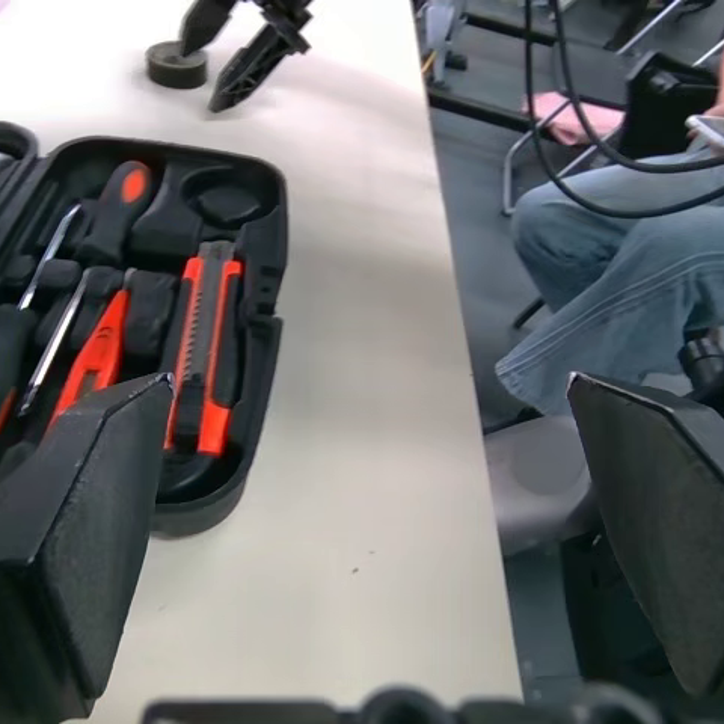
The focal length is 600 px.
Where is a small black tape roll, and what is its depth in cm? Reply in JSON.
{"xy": [171, 68], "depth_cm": 42.9}
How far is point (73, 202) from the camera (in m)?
0.331
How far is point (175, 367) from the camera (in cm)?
25.7
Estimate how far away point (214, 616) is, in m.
0.212
